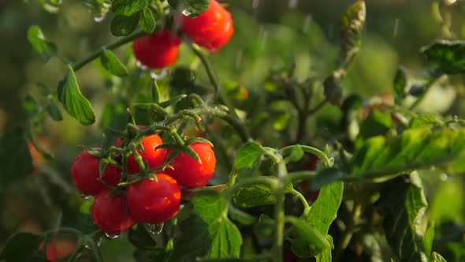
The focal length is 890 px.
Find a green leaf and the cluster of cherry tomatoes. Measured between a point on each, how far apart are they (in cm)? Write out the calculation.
Green leaf: pixel (321, 216), depth ≈ 45.9 cm
Cluster of cherry tomatoes: pixel (145, 189), depth ≈ 47.4 cm
Offset across the image ≈ 9.3 cm
Depth offset = 47.4 − 45.9 = 1.5 cm
Total distance = √(offset across the image² + depth offset²) = √(9.3² + 1.5²) = 9.4 cm
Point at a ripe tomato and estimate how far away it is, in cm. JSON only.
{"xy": [154, 200], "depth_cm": 47.1}
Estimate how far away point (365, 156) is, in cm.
42.1
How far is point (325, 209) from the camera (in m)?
0.458
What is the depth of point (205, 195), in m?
0.443
